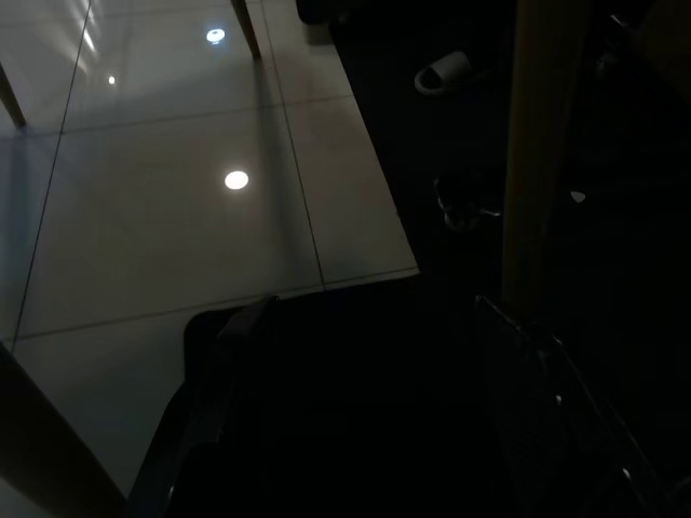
If you measured from the camera, how much farther would the spot at pixel (13,137) be than the spot at pixel (39,353), in millimetres?
Answer:
309
How far does the spot at pixel (141,275) sit from the spot at pixel (40,191), in millimetres?
Answer:
367
What's the camera's distance to the spot at pixel (364,105), in millimetres?
Answer:
1189
How far is the spot at pixel (364,105) to the spot at pixel (258,69), in millimetres?
Answer:
352
